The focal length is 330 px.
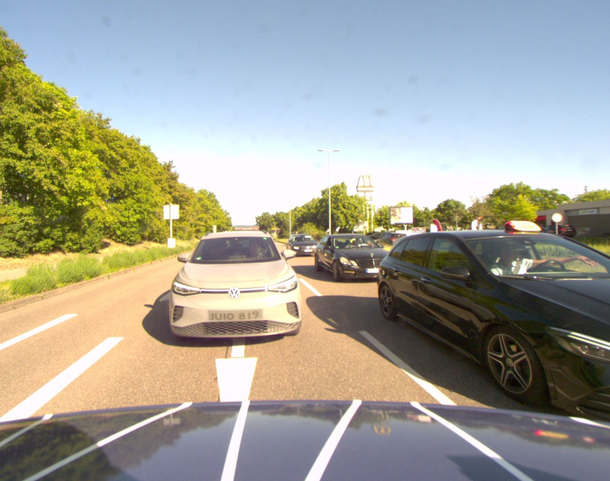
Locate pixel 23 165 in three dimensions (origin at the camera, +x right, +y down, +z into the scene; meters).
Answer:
(-11.56, -3.10, 11.57)

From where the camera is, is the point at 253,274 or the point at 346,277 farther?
the point at 346,277

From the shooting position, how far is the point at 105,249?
2215 centimetres

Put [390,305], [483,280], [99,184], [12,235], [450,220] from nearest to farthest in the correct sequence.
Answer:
[483,280] < [390,305] < [12,235] < [99,184] < [450,220]

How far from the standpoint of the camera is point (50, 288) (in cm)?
809

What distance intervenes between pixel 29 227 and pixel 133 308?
989cm

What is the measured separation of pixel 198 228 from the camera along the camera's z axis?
230ft

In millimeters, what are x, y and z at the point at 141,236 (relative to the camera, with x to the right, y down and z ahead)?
(-16156, -363, 29864)

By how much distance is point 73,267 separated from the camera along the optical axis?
992 centimetres

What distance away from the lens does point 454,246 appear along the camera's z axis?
472 centimetres

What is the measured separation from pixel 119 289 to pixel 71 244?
10.6m

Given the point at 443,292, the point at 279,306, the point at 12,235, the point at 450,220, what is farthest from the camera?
the point at 450,220

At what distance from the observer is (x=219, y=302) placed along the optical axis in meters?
3.99

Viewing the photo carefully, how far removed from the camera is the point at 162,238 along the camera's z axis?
123 ft

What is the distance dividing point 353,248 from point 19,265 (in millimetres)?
14193

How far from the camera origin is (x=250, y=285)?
14.5 ft

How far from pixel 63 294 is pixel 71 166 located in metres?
9.62

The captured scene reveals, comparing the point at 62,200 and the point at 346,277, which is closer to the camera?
the point at 346,277

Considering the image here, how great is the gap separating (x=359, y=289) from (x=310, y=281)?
2111 millimetres

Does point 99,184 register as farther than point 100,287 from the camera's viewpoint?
Yes

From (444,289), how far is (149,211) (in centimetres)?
2914

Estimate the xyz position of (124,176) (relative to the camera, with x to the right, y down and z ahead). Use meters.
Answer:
(-15.94, -5.59, 26.46)

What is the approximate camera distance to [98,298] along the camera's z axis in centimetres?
842
